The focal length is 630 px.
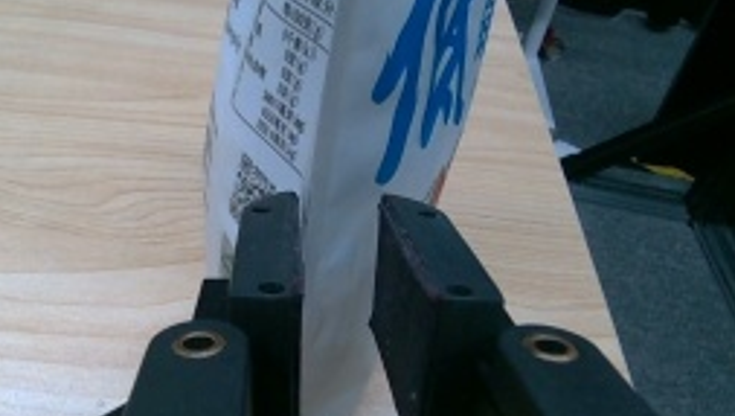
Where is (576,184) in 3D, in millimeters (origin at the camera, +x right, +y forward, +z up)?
(439, 1418, 48)

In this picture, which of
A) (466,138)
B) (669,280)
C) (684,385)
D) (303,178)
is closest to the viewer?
(303,178)

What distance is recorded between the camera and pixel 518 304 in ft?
0.721

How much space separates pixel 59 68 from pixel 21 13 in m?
0.062

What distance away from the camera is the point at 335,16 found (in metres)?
0.097

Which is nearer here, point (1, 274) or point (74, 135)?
point (1, 274)

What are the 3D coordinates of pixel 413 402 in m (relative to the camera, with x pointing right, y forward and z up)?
(0.006, 0.082, -0.025)

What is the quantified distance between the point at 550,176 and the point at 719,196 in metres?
1.211

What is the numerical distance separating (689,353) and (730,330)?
107 millimetres

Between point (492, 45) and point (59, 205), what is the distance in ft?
0.810

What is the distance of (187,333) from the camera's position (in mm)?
70

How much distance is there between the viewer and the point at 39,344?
0.175m

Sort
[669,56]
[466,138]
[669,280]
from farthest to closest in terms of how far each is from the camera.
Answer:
1. [669,56]
2. [669,280]
3. [466,138]

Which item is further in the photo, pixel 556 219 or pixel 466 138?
pixel 466 138

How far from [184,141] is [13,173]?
0.223 ft

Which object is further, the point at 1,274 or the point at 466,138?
the point at 466,138

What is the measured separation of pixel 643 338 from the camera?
112.9cm

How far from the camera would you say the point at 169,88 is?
285 mm

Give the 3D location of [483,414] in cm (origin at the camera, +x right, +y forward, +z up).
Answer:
(1.4, 7.7, -2.5)

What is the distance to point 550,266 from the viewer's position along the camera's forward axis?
0.237 meters

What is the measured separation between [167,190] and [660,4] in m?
2.165

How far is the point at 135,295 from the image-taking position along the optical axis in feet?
0.639

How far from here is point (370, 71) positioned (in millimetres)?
101
